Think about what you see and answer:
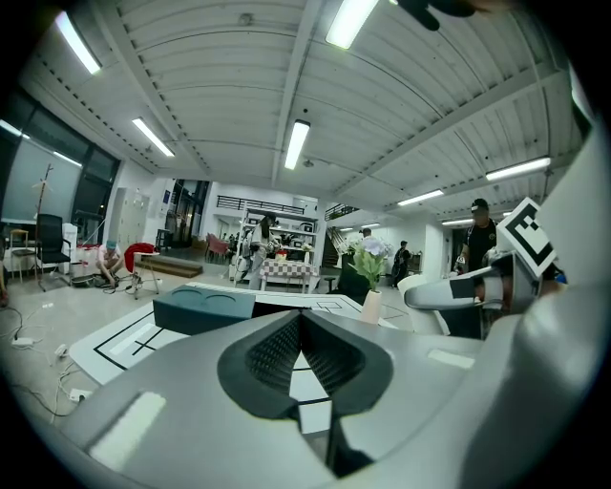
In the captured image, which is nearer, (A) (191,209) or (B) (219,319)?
(B) (219,319)

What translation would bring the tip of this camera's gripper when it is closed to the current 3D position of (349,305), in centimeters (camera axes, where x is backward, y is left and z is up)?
(-50.4, -20.9, -23.7)

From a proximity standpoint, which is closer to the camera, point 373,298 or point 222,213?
point 373,298

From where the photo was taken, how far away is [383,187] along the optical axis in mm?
3503

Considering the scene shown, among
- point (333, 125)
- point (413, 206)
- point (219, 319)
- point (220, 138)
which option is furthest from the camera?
point (413, 206)

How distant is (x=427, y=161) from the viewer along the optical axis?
2.079m

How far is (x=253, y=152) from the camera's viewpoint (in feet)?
8.951

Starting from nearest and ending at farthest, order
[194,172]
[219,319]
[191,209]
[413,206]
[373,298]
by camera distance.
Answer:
1. [219,319]
2. [373,298]
3. [194,172]
4. [413,206]
5. [191,209]

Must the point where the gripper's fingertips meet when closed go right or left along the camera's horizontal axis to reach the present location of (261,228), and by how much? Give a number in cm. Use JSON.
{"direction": "left", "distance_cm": 65.1}

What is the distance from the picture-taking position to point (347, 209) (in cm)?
516.8

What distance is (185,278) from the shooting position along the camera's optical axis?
273.1 centimetres

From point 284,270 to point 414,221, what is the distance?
494.4 cm

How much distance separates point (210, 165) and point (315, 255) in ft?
12.848

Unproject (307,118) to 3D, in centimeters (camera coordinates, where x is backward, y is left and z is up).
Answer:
(-177.9, -8.0, 186.0)

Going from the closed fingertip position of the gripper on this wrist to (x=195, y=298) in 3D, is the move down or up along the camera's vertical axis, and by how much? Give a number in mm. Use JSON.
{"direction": "down", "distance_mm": 95}

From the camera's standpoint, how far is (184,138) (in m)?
2.039

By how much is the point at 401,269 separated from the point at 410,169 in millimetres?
3408

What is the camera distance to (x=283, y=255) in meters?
2.356

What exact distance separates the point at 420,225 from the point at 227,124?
6062mm

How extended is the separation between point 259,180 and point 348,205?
2896mm

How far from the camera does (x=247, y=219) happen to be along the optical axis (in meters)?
3.627

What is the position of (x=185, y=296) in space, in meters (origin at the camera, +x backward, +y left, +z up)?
(-0.307, 0.310, -0.145)

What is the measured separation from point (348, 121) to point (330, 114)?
0.299 m

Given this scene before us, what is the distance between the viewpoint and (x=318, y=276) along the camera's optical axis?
7.359 ft

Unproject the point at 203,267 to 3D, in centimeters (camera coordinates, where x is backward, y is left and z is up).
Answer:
(-393.3, 306.6, -80.1)

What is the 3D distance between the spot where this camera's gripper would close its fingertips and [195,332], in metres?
0.331

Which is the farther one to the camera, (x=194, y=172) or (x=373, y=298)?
(x=194, y=172)
